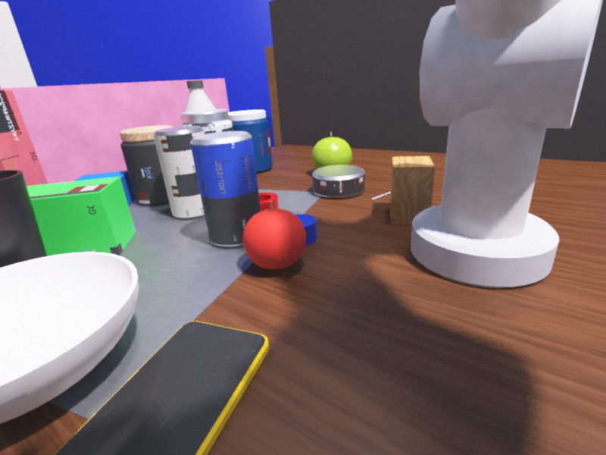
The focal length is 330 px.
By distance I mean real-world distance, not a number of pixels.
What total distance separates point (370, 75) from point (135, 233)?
2.082ft

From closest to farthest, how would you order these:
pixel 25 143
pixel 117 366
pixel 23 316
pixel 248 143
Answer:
1. pixel 117 366
2. pixel 23 316
3. pixel 248 143
4. pixel 25 143

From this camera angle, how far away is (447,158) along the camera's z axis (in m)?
0.30

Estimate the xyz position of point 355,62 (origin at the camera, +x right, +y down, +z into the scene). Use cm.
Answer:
(12.6, -39.5, 79.9)

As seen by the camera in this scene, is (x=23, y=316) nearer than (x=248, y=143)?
Yes

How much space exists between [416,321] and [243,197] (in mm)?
213

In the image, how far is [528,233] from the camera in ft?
0.96

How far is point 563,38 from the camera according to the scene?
0.678 ft

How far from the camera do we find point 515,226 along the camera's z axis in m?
0.28

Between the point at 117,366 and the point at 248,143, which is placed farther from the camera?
the point at 248,143

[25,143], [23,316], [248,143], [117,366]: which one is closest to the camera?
[117,366]

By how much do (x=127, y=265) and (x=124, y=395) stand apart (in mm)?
98

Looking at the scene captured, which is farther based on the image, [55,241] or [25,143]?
[25,143]

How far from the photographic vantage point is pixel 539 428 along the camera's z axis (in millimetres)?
170

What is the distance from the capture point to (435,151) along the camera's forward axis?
2.520ft

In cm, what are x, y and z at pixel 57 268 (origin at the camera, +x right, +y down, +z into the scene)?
(-20.7, 3.5, 28.2)

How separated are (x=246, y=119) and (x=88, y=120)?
417 millimetres

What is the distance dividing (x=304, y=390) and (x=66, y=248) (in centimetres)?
32.3

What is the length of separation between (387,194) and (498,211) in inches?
9.85

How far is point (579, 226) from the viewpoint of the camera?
1.235ft

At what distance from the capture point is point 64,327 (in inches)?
10.35

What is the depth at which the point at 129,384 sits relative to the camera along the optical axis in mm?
203

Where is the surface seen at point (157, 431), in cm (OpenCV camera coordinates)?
(-7.6, 10.6, 17.4)
